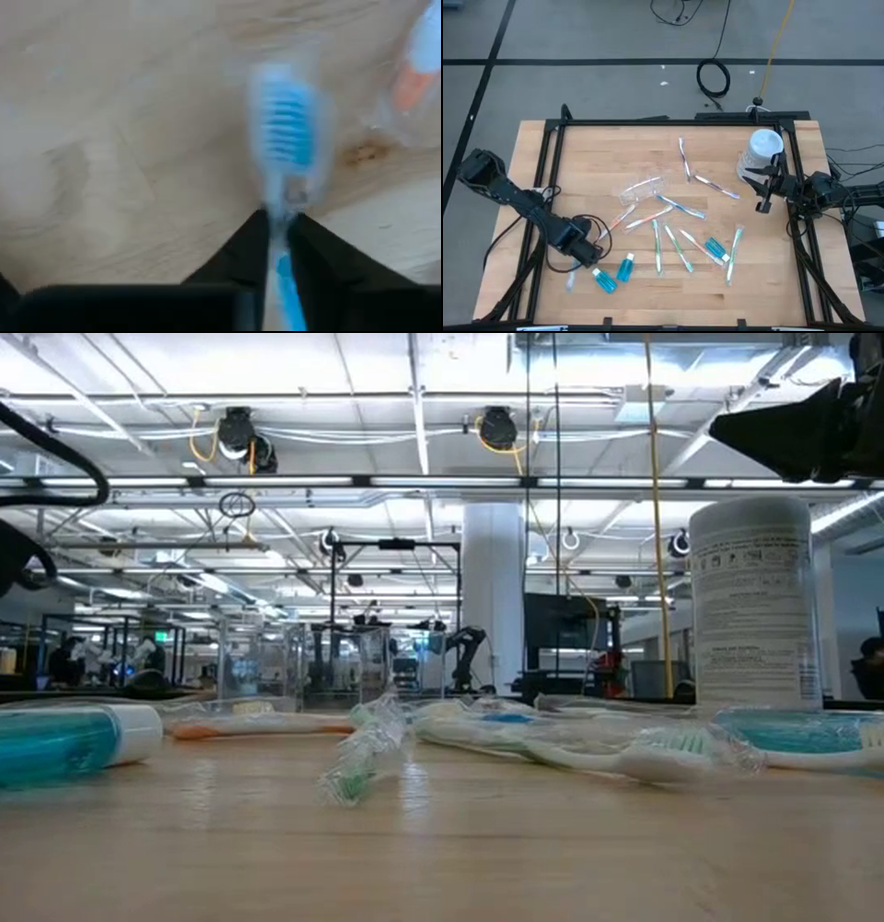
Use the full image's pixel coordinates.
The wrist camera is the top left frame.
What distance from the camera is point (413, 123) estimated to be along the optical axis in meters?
0.08

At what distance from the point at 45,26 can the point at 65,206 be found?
0.06 m

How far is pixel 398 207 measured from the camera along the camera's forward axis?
0.10 metres

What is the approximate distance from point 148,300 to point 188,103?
0.07 meters

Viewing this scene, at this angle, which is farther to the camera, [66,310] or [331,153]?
[331,153]

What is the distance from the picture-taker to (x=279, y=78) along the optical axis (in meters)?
0.08

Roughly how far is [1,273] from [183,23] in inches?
4.93

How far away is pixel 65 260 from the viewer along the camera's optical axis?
0.405 feet

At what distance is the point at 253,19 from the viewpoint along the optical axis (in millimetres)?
79

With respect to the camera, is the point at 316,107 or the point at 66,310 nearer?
the point at 66,310

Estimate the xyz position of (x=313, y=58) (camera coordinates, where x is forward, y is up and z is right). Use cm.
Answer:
(8.1, 3.0, 2.6)

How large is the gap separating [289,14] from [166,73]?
3.8cm

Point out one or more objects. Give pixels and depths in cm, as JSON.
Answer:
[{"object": "orange-and-white toothbrush", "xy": [430, 55], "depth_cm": 7.4}]

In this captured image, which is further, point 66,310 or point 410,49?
point 410,49

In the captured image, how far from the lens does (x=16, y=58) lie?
0.09 metres

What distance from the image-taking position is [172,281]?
0.396 feet

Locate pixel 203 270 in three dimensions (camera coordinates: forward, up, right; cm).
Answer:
(6.5, -2.3, -0.4)

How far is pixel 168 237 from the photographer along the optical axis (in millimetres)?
112
